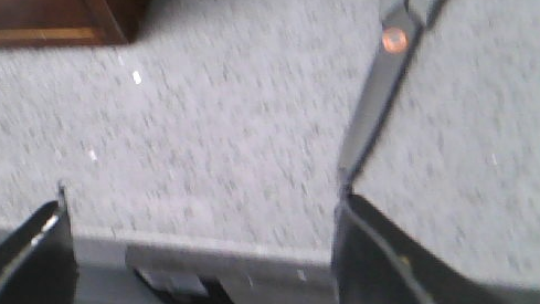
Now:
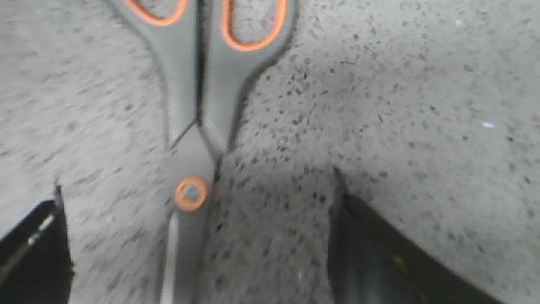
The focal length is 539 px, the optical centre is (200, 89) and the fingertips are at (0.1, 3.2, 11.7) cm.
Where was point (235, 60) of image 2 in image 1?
out of view
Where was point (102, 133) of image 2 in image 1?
[333, 20]
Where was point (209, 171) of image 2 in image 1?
[410, 31]
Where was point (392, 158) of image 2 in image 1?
out of view
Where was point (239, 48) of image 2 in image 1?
out of view
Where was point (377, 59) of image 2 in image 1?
out of view
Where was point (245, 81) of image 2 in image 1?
out of view
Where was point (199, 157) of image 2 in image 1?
[403, 20]
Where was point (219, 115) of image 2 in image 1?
out of view
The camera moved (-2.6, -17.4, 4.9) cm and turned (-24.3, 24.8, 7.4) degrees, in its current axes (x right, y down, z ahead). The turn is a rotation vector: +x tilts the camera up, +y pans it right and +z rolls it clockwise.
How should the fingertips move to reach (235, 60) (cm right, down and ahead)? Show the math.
In image 1: out of view, so can't triangulate
Estimated depth ≈ 20.1 cm
Right of the camera = (x - centre x) · depth / focal length = (235 - 200) · 20.1 / 539 = 1.3 cm
Down from the camera = (y - centre y) · depth / focal length = (60 - 89) · 20.1 / 539 = -1.1 cm
From the fingertips = (right, down, depth) - fingertips = (1.3, -1.1, 20.1) - (0.1, 3.2, 11.7) = (1.2, -4.3, 8.4) cm
Between the fingers? no
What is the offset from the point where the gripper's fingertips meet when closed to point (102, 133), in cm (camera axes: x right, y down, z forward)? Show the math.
In image 1: (333, 20)
Lens distortion: small
Corrected for the turn = (333, 20) rotated by (24.3, -24.8, -7.4) degrees = (66, -248)
Disparity in y = -248 - 133 = -381 px
Pixels from centre = -248 - 89 = -337 px
Depth = (focal length · move down - pixels from centre · move ahead) / disparity = (539 · (-17.4) - (-337) · 4.9) / (-381) = (-9378.6 - (-1651.3)) / (-381) = -7727.3 / (-381) = 20.3 cm
Right of the camera = (x - centre x) · depth / focal length = (102 - 200) · 20.3 / 539 = -3.7 cm
Down from the camera = (y - centre y) · depth / focal length = (133 - 89) · 20.3 / 539 = 1.7 cm
From the fingertips = (right, down, depth) - fingertips = (-3.7, 1.7, 20.3) - (0.1, 3.2, 11.7) = (-3.8, -1.5, 8.6) cm
Between the fingers? no
